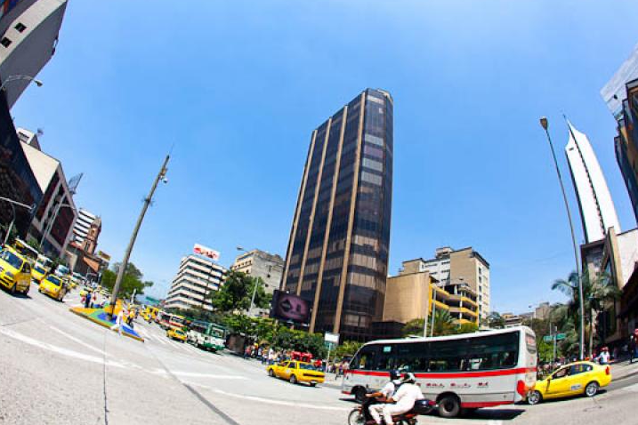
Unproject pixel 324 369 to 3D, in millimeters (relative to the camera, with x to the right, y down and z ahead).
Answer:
(585, 18080, 39573)

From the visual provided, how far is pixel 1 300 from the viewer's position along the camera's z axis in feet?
39.2

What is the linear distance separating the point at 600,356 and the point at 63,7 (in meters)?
88.8

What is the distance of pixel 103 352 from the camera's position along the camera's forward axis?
9.62m

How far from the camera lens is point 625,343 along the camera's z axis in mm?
39130

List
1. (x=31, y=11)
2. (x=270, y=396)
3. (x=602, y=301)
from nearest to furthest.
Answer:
1. (x=270, y=396)
2. (x=602, y=301)
3. (x=31, y=11)

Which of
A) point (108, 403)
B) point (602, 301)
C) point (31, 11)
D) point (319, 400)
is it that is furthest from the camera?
point (31, 11)

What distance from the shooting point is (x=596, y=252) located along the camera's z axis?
2664 inches

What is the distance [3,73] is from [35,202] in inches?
958

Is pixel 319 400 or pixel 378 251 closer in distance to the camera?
pixel 319 400

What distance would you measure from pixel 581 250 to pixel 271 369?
70.3 m

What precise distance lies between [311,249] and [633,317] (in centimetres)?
5429

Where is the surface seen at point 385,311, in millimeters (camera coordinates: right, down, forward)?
(14056, 20950, 72702)

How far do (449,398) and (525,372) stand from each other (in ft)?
8.81

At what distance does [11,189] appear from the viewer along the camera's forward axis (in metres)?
52.5

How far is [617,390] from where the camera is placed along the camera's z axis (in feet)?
44.8

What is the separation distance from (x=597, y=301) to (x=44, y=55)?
9704 cm

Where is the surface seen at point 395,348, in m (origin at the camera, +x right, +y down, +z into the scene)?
(3.28, 5.87, 14.82)

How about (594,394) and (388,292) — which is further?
(388,292)

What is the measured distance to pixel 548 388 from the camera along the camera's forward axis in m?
14.0

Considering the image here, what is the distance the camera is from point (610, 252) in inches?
2043

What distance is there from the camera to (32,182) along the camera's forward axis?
202 feet

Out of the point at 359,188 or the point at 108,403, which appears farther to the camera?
the point at 359,188
